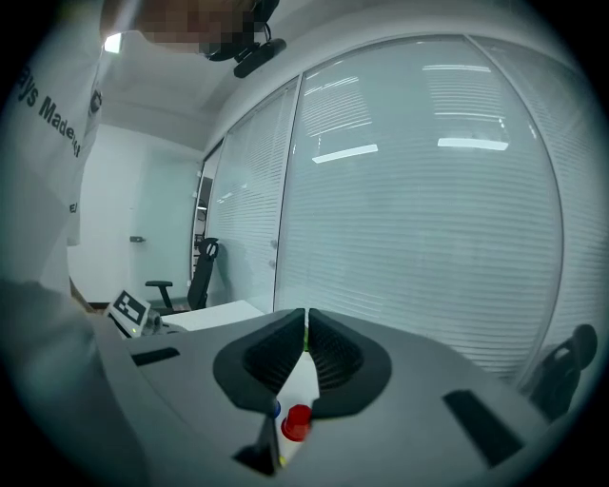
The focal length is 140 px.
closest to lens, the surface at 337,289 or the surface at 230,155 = the surface at 337,289
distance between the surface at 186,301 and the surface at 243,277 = 188 cm
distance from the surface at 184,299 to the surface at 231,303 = 186 cm
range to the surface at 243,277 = 85 cm
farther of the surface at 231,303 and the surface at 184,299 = the surface at 184,299
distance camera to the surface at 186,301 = 179 cm
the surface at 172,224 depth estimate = 163 cm
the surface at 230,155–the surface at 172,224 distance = 142 cm
